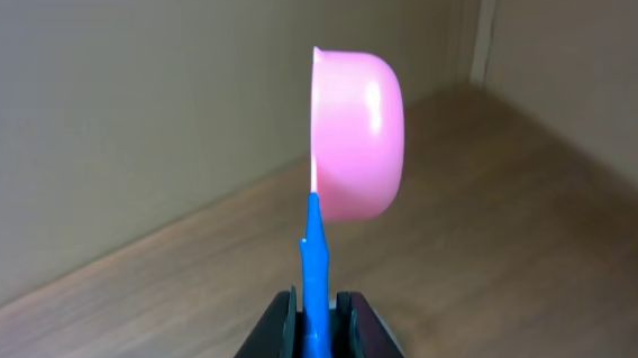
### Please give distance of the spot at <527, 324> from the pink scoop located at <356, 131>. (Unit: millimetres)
Around 398 mm

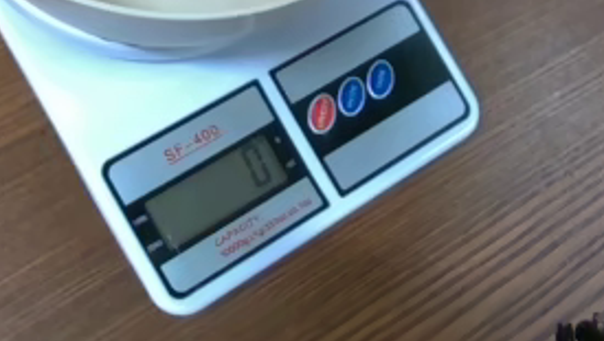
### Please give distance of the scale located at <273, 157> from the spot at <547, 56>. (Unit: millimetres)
Around 145 mm

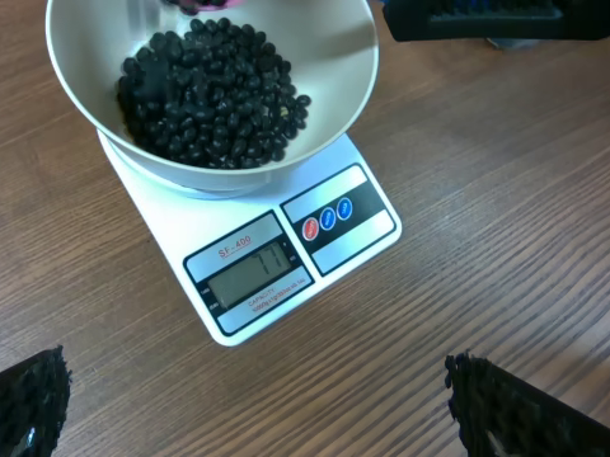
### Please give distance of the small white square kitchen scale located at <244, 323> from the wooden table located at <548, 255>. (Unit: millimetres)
Around 249 mm

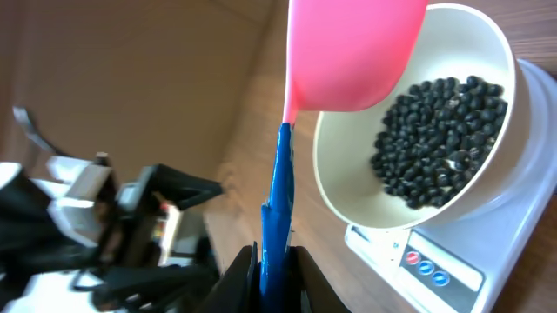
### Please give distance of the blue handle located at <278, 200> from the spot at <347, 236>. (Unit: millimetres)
Around 281 mm

